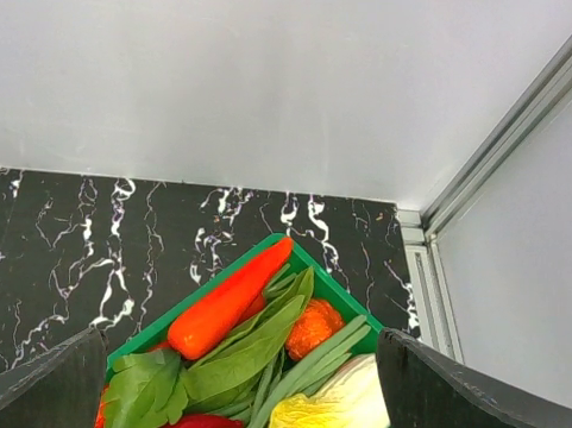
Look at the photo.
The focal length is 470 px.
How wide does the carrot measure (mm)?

45

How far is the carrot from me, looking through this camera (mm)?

467

